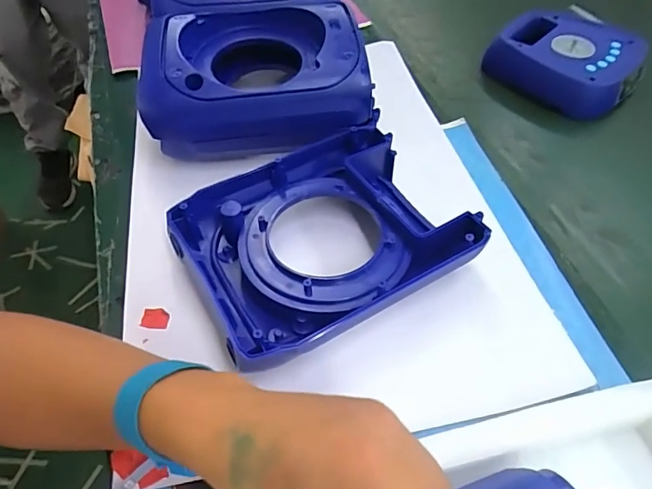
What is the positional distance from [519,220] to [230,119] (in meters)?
0.295

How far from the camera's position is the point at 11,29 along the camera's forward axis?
46.23 inches

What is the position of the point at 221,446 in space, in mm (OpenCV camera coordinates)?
(-49, 95, 225)

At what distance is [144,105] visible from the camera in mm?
446

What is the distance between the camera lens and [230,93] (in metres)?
0.444

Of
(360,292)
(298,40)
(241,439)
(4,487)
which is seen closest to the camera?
(241,439)

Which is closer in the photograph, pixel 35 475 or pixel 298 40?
pixel 298 40

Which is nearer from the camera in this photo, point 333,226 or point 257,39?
point 333,226

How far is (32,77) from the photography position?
1.257 metres

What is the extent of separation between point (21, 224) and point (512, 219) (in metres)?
1.461

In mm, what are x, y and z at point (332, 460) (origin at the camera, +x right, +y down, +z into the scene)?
(2, 90, 200)

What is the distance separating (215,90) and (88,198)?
123.1 cm

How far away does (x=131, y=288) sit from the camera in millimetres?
416

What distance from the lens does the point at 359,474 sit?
19.6 cm

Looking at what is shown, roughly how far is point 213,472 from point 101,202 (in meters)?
0.349

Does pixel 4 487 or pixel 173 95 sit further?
pixel 4 487

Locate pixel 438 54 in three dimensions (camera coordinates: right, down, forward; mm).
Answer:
(165, -280, 702)

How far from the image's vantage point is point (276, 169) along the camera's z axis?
432mm

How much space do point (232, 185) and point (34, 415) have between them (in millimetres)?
233

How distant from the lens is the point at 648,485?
0.988 feet

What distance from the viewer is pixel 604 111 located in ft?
1.939

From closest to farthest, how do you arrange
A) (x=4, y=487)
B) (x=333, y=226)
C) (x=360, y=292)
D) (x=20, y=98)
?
(x=360, y=292)
(x=333, y=226)
(x=4, y=487)
(x=20, y=98)

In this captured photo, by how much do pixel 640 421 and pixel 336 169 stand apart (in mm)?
321
